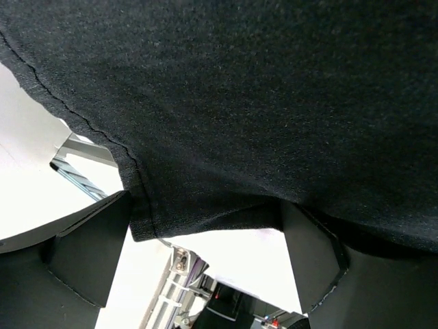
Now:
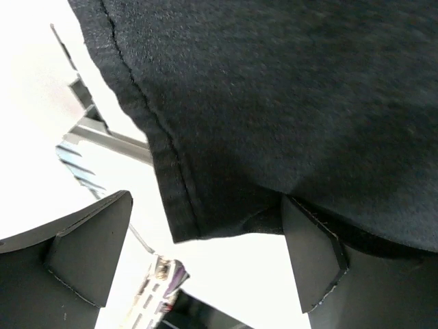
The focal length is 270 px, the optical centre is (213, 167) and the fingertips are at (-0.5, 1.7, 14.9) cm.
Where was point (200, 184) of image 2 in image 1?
[157, 188]
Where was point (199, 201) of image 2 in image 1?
[156, 204]
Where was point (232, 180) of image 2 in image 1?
[191, 184]
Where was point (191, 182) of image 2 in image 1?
[150, 187]
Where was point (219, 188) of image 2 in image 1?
[176, 192]
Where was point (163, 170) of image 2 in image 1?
[126, 176]
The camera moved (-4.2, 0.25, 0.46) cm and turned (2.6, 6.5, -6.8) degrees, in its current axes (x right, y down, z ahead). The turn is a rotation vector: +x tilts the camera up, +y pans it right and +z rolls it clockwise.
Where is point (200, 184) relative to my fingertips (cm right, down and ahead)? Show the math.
Match in image 1: (157, 188)
Lens distortion: small
Without the rotation = (157, 188) rotated by (-2.6, -6.5, 6.8) degrees = (121, 192)
Shift in x = 121 - 200 = -79 px
Pixels from centre = 121 - 213 = -92 px
Depth = (focal length × move right - pixels from centre × move ahead) / shift = (270 × (-4.2) - (-92) × 0.46) / (-79) = (-1134 - (-42.32)) / (-79) = -1091.68 / (-79) = 13.8 cm
Right of the camera = (x - centre x) × depth / focal length = (200 - 213) × 13.8 / 270 = -0.7 cm
Down from the camera = (y - centre y) × depth / focal length = (184 - 167) × 13.8 / 270 = 0.9 cm
Offset = (right, down, depth) - fingertips = (-0.7, 0.9, 13.8) - (-0.5, 1.7, 14.9) = (-0.2, -0.8, -1.1) cm
Between the fingers? maybe
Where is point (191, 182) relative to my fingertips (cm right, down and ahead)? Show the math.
Match in image 1: (150, 187)
Lens distortion: small
Without the rotation = (150, 187) rotated by (-2.6, -6.5, 6.8) degrees = (114, 190)
Shift in x = 114 - 191 = -77 px
Pixels from centre = 114 - 213 = -99 px
Depth = (focal length × move right - pixels from centre × move ahead) / shift = (270 × (-4.2) - (-99) × 0.46) / (-77) = (-1134 - (-45.54)) / (-77) = -1088.46 / (-77) = 14.1 cm
Right of the camera = (x - centre x) × depth / focal length = (191 - 213) × 14.1 / 270 = -1.1 cm
Down from the camera = (y - centre y) × depth / focal length = (182 - 167) × 14.1 / 270 = 0.8 cm
Offset = (right, down, depth) - fingertips = (-1.1, 0.8, 14.1) - (-0.5, 1.7, 14.9) = (-0.6, -0.9, -0.8) cm
Between the fingers? maybe
